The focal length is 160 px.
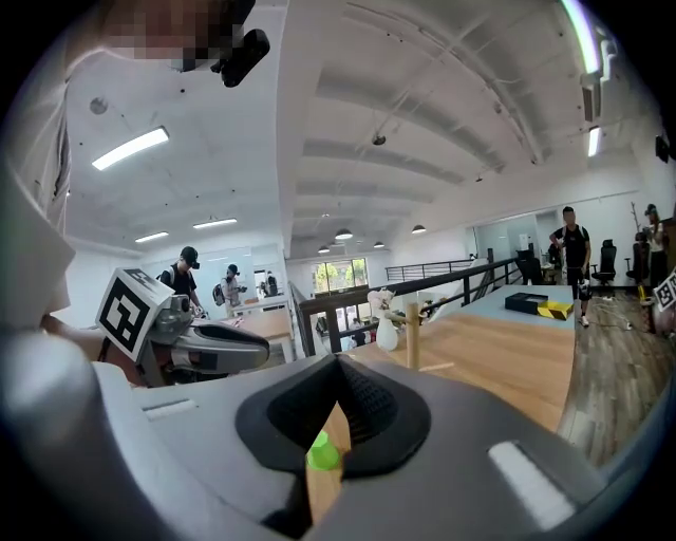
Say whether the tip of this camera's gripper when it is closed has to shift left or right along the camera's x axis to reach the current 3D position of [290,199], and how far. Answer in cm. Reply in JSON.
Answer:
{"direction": "left", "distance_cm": 61.5}

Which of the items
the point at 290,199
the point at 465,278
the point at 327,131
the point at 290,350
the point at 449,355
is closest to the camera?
the point at 449,355

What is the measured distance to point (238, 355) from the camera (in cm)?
13.6

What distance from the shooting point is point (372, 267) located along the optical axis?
686.5 cm

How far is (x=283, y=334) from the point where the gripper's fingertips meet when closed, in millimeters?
1152

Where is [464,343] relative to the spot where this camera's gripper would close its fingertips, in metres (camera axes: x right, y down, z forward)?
(0.594, 0.272, 0.494)

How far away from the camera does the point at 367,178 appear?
167.76 inches

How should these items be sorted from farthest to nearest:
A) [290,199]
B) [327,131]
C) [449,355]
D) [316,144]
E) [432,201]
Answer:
[432,201], [316,144], [327,131], [290,199], [449,355]

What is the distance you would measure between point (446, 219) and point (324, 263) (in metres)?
5.216

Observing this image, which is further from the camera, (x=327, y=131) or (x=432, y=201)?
(x=432, y=201)

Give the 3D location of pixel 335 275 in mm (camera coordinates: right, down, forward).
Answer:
(-133, 32, 6558)

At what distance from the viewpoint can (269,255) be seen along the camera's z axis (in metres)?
5.179

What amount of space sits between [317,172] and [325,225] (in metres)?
2.704

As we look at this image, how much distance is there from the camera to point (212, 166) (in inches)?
98.55

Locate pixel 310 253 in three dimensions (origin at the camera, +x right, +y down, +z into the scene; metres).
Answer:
(-1.158, -0.869, 6.390)

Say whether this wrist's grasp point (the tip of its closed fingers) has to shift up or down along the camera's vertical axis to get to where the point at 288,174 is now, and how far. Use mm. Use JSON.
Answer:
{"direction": "up", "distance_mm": 1045}

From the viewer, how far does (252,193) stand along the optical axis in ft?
12.874

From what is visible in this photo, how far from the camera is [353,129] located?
242.4cm

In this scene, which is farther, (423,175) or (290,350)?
(423,175)

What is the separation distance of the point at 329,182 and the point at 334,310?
447.6cm

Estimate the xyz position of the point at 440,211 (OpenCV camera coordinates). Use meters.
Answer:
(4.108, -2.518, 5.547)

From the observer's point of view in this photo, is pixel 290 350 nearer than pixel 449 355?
No

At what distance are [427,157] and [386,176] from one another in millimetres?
1293

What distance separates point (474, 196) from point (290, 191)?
606.1 centimetres

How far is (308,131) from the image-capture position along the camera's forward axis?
7.760ft

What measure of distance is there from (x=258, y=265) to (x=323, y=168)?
365.7 cm

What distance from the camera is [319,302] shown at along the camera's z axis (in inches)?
35.14
